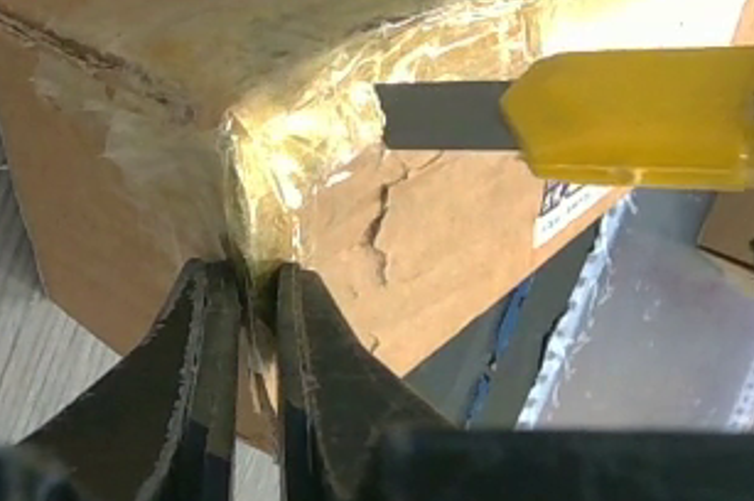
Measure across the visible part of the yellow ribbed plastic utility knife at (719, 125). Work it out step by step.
Actual size ≈ 1.6 cm
Opposite edges: (716, 190), (723, 48)
Apparent size = √((723 − 716)² + (190 − 48)²) = 142 px
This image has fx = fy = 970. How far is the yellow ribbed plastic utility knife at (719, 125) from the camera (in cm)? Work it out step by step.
Depth = focal length × actual size ÷ apparent size = 970 × 1.6 ÷ 142 = 10.9 cm
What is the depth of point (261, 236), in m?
0.134
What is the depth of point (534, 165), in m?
0.109
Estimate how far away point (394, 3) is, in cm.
14.8
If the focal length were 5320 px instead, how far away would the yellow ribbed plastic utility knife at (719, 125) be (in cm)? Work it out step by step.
Depth = focal length × actual size ÷ apparent size = 5320 × 1.6 ÷ 142 = 59.9 cm
